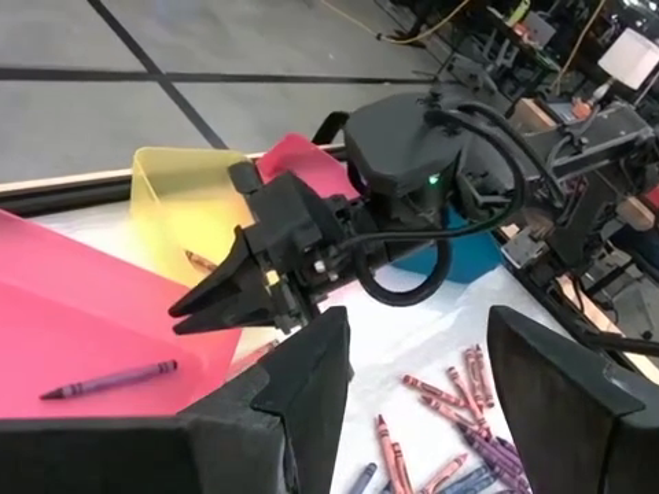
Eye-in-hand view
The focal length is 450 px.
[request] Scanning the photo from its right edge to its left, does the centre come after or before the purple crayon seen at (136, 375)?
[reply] before
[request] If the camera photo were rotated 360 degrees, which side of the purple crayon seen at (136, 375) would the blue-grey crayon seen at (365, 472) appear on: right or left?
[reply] right
